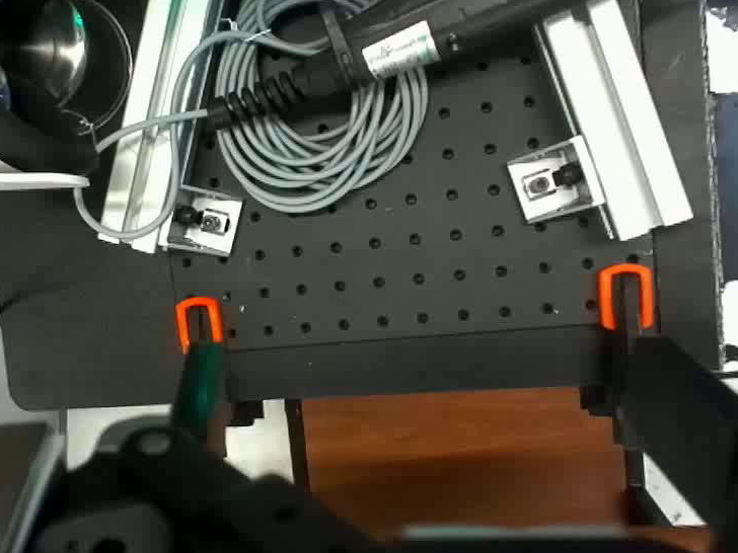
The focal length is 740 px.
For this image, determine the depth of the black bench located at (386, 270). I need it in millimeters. About 499mm.
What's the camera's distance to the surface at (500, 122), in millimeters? About 482mm.
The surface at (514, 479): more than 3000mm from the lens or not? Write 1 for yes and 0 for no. 0
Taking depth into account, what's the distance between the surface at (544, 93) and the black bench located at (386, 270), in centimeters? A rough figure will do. About 15cm.
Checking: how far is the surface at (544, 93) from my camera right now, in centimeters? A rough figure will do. About 48cm.
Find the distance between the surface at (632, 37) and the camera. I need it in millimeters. About 461mm.
